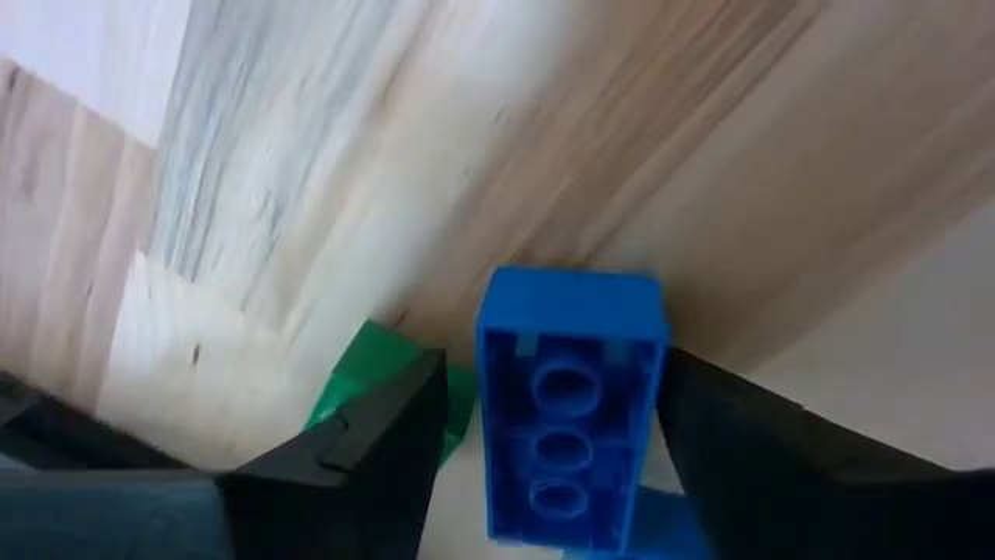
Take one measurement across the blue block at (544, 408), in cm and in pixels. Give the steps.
Actual span ≈ 3.1 cm
Opposite edges: (482, 404), (648, 415)
Apparent span = √((648 - 482)² + (415 - 404)²) = 166 px
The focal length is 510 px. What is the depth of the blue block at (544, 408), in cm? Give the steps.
Distance from the camera = focal length × actual span / apparent span = 510 × 3.1 / 166 = 9.5 cm
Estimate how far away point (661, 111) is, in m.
0.09
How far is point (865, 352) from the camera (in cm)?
10.7
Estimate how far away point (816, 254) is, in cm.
9.7
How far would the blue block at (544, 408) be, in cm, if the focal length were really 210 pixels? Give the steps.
Distance from the camera = focal length × actual span / apparent span = 210 × 3.1 / 166 = 3.9 cm
